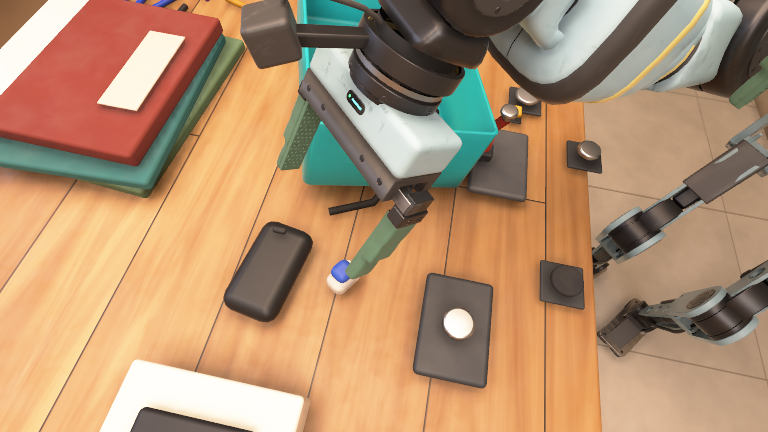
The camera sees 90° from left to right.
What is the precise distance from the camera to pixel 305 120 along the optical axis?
312 millimetres

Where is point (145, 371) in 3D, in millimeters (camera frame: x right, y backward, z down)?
(-251, -407, 164)

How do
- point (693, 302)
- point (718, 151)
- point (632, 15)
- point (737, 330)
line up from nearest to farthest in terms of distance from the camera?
point (632, 15)
point (737, 330)
point (693, 302)
point (718, 151)

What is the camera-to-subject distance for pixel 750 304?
2.521 feet

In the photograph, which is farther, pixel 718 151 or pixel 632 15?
pixel 718 151

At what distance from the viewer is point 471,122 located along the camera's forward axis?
1.818ft

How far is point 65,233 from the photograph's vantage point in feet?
1.762

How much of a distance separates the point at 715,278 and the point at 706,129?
2.317 ft

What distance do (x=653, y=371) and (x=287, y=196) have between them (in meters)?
1.248

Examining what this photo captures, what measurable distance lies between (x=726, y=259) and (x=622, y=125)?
63.5 centimetres

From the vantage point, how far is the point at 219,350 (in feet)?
1.563

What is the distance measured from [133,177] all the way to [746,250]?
1.870m

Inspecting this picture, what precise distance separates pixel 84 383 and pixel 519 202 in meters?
0.617

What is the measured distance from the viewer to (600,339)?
4.002 feet

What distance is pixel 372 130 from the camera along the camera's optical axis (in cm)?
23.6

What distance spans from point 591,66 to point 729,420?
144.2cm

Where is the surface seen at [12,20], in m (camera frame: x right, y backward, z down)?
(-0.978, -1.017, -0.515)

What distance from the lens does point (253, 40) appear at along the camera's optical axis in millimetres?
182

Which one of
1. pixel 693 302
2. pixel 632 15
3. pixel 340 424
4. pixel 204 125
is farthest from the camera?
pixel 693 302

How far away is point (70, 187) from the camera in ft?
1.871

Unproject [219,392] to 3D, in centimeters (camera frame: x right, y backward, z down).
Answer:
(-17.1, -40.1, 18.3)

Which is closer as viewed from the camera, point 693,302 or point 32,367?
point 32,367

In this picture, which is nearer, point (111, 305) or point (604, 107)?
point (111, 305)
